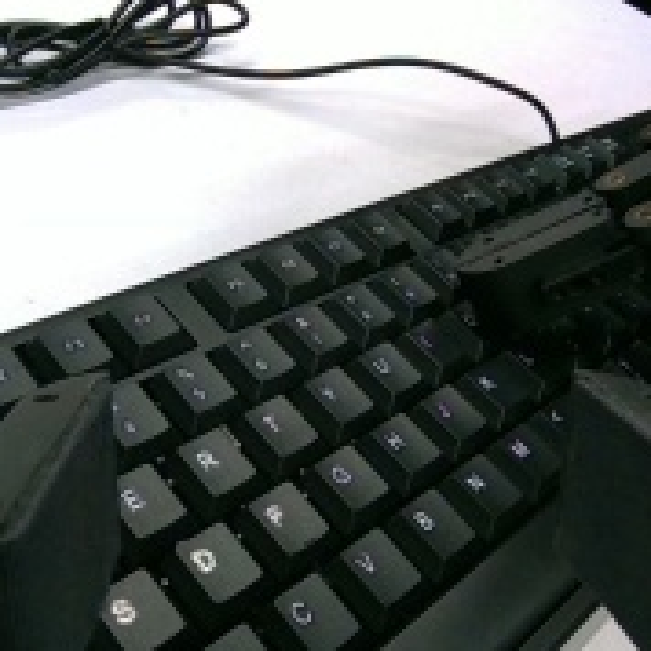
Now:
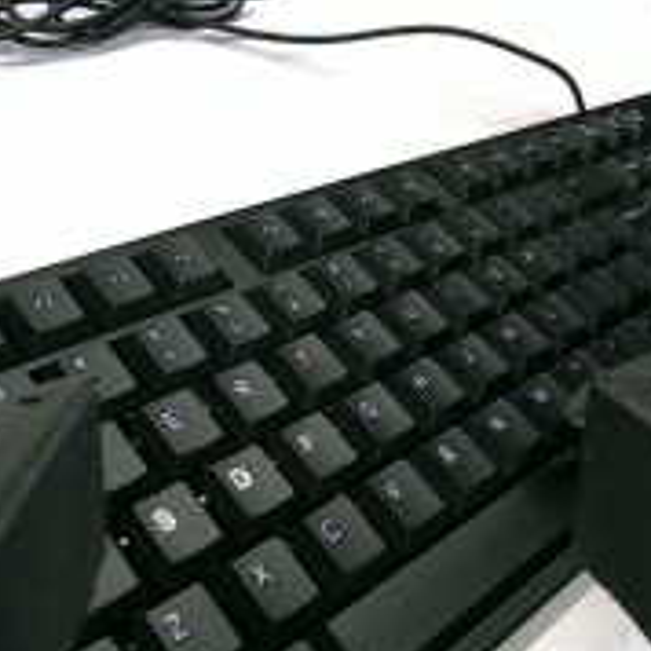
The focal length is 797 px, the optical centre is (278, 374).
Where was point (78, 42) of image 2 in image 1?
[37, 85]
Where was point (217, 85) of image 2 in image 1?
[182, 126]
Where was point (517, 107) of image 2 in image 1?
[489, 139]
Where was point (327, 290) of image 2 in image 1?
[295, 347]
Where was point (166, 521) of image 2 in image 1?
[125, 612]
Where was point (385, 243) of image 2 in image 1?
[356, 291]
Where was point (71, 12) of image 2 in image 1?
[30, 55]
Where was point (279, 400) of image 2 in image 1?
[246, 471]
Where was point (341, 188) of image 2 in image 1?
[309, 234]
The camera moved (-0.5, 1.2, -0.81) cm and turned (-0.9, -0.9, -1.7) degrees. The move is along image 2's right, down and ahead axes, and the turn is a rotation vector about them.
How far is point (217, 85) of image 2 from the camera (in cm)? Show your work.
In image 1: (182, 126)
Lens distortion: small
Corrected for the turn = (182, 126) rotated by (0.9, 0.9, 1.7) degrees = (202, 110)
Shift in y = 110 - 85 = 25 px
Pixels from centre = 110 - 374 = -264 px
Depth = (focal length * move down - pixels from centre * move ahead) / shift = (797 * 1.2 - (-264) * (-0.81)) / 25 = (956.4 - 213.84) / 25 = 742.56 / 25 = 29.7 cm
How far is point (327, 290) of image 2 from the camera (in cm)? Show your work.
In image 1: (295, 347)
Lens distortion: small
Corrected for the turn = (295, 347) rotated by (0.9, 0.9, 1.7) degrees = (309, 335)
Shift in y = 335 - 290 = 45 px
Pixels from centre = 335 - 374 = -39 px
Depth = (focal length * move down - pixels from centre * move ahead) / shift = (797 * 1.2 - (-39) * (-0.81)) / 45 = (956.4 - 31.59) / 45 = 924.81 / 45 = 20.6 cm
